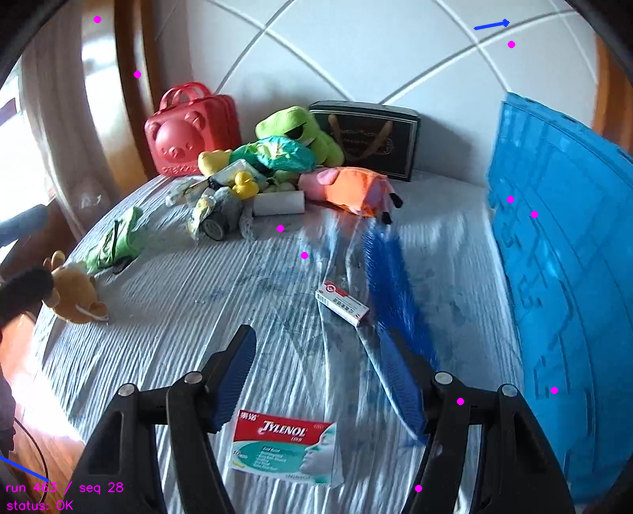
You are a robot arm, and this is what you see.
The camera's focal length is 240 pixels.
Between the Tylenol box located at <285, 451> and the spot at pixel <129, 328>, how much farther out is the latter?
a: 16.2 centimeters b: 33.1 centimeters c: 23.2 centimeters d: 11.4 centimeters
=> d: 11.4 centimeters
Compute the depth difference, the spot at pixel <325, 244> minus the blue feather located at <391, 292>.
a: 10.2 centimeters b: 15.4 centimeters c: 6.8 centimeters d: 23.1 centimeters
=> a: 10.2 centimeters
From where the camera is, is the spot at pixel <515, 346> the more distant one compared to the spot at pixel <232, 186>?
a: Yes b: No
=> b: No
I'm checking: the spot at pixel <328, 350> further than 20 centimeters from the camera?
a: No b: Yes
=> b: Yes
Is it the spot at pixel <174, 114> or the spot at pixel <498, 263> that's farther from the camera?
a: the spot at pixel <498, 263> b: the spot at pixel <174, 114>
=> b: the spot at pixel <174, 114>
